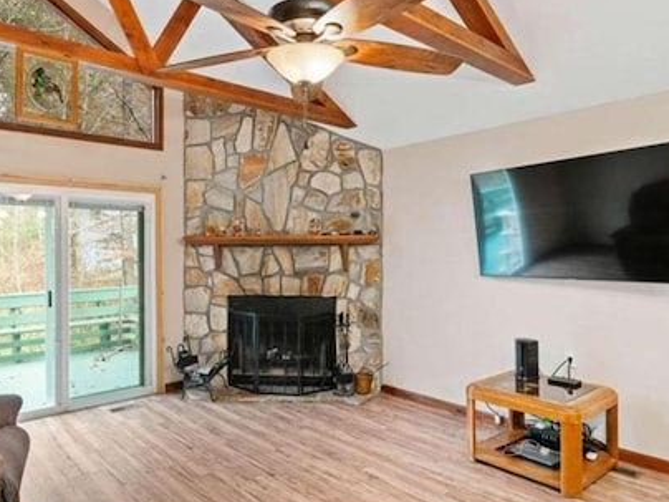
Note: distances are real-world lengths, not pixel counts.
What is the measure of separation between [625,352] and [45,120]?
14.9 feet

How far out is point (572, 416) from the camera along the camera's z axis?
9.87 feet

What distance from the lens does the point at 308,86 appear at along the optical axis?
234cm

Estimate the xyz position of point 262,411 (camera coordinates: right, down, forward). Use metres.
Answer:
(-0.64, 1.39, 4.35)

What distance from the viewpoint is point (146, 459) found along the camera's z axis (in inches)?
131

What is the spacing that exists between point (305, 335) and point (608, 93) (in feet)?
10.2

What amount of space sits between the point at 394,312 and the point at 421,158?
1.47m

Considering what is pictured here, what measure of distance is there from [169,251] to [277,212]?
114cm

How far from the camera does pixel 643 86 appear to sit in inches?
131

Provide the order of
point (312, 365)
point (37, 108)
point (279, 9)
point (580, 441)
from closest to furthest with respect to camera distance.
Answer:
point (279, 9) → point (580, 441) → point (37, 108) → point (312, 365)

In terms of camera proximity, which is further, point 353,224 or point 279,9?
point 353,224

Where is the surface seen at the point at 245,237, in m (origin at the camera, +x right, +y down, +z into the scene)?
(-0.87, -0.13, 4.74)

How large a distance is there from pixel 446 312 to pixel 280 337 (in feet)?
5.16

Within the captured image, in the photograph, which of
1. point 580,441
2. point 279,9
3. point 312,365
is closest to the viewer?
point 279,9

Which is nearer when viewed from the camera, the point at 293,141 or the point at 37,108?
the point at 37,108

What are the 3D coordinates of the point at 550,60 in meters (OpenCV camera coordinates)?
(1.36, -1.22, 3.31)

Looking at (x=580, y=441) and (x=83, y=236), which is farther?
(x=83, y=236)

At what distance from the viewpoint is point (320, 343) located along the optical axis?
4900mm

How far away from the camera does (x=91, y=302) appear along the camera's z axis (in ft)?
14.5

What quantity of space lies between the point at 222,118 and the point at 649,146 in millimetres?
3601

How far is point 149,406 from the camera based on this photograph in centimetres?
440

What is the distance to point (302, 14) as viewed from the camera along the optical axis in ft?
6.83

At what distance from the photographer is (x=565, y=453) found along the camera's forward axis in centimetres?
303
